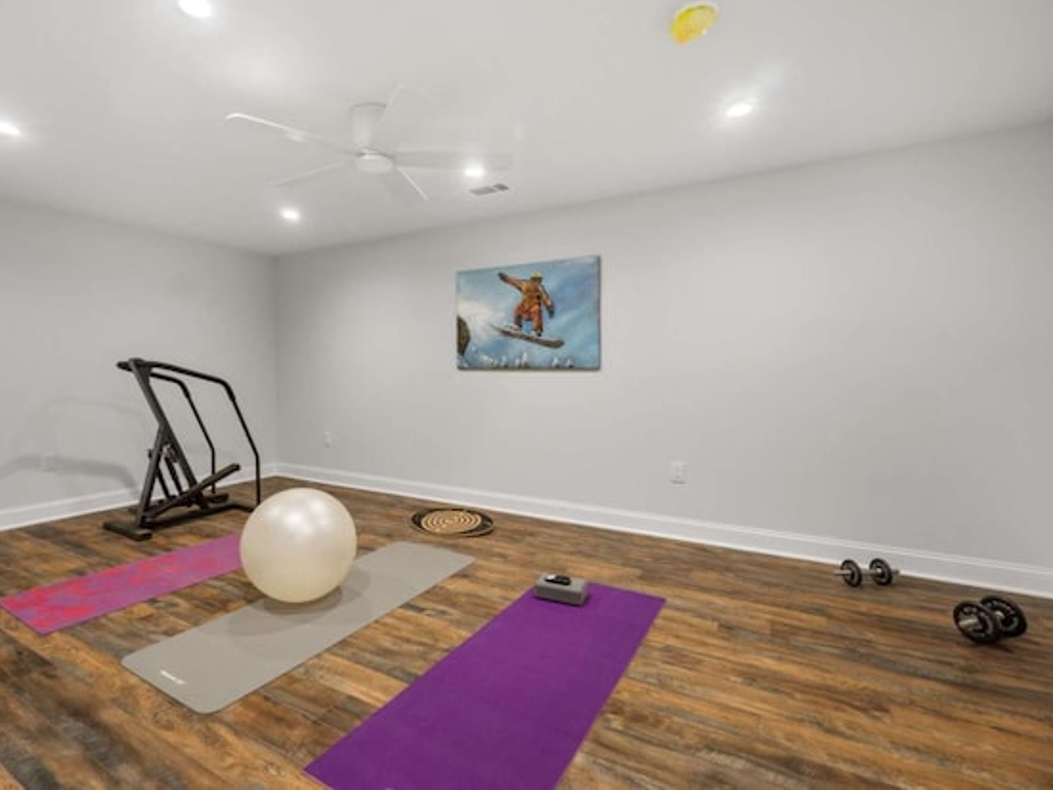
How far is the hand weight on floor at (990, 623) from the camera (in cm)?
227.7
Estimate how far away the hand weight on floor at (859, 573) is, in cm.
290.6
